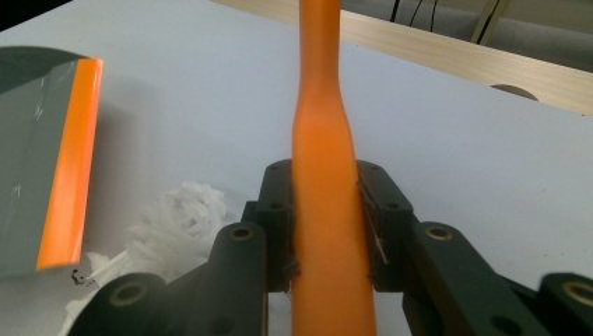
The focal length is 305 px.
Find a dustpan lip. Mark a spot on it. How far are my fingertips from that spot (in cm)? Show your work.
Where the fingertips would meet: pixel (320, 190), depth ~ 11.2 cm
Dustpan lip: pixel (69, 161), depth ~ 18.5 cm
Forward = object depth - fingertip depth = 18.5 - 11.2 = 7.3 cm
Right of the fingertips ~ -14.8 cm
Down from the fingertips ~ -1.2 cm
Total distance = sqrt(forward**2 + right**2 + down**2) = sqrt(7.3**2 + (-14.8)**2 + (-1.2)**2) = 16.5 cm
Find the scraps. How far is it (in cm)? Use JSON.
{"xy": [173, 224], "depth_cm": 19.5}
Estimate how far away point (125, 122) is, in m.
0.260
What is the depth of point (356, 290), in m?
0.079
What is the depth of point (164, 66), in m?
0.309
